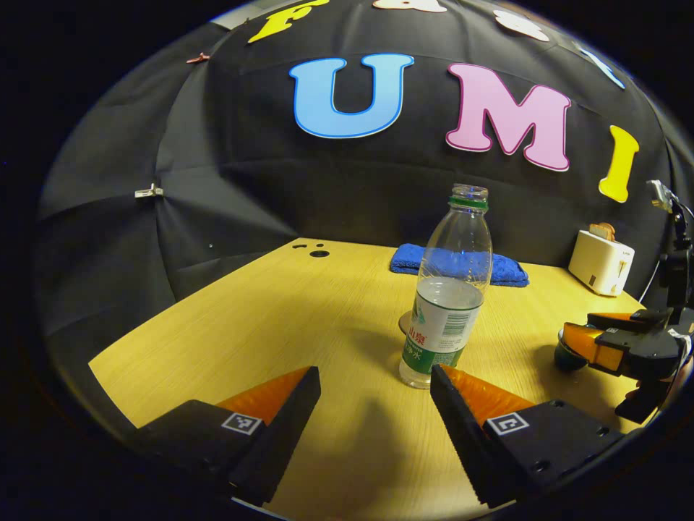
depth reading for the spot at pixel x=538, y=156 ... 37.8 centimeters.
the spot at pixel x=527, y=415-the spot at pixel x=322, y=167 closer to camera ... The spot at pixel x=527, y=415.
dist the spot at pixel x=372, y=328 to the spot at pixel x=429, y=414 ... 17.0 centimeters.
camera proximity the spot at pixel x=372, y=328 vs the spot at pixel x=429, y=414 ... The spot at pixel x=429, y=414.
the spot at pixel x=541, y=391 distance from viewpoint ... 16.0 centimeters.
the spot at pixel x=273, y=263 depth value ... 56.6 centimeters.
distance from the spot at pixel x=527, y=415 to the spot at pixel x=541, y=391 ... 22.3 centimeters.
